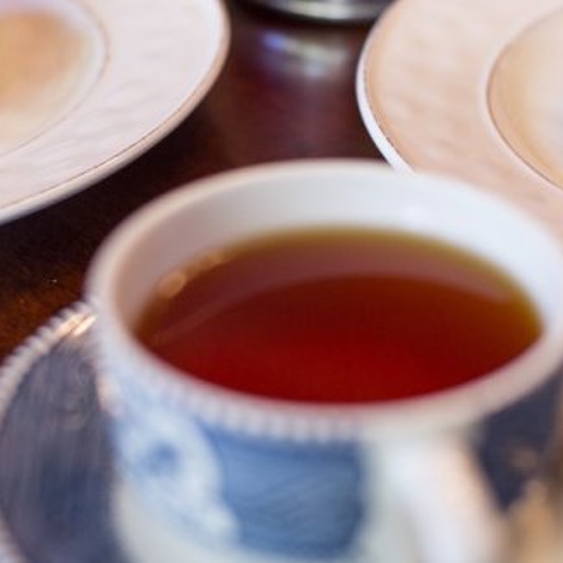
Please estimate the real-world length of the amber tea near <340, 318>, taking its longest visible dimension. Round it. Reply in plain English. 0.07 m end to end.
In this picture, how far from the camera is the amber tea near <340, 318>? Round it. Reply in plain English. The camera is 0.40 m from the amber tea near <340, 318>.
